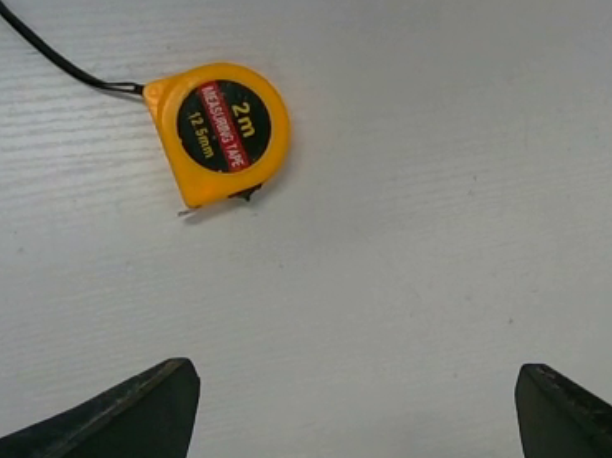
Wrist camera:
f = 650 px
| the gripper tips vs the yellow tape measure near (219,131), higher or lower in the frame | Lower. |
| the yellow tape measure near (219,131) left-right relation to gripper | Left. |
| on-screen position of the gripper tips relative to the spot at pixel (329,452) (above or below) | Above. |
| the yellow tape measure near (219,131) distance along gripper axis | 15.0 cm. |
